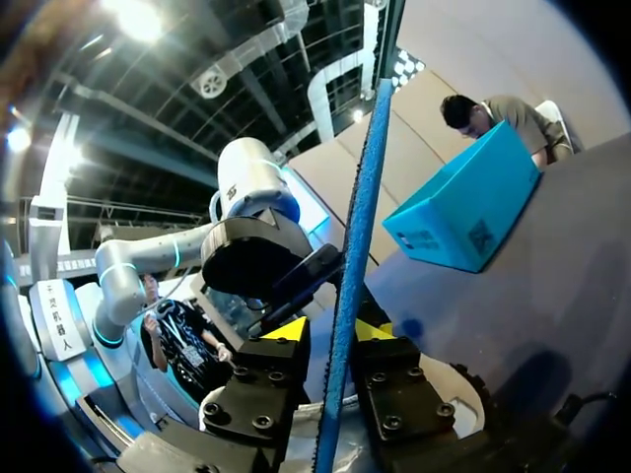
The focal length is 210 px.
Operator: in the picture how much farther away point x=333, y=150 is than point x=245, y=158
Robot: That's about 1.84 m.
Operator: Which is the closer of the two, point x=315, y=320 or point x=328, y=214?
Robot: Point x=315, y=320 is nearer the lens.
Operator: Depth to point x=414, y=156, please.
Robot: Close to 2.08 m.
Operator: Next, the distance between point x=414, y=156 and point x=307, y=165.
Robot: That's roughly 1.21 m.
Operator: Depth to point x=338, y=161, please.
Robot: 2.07 m.
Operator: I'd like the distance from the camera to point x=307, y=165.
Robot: Around 1.98 m.
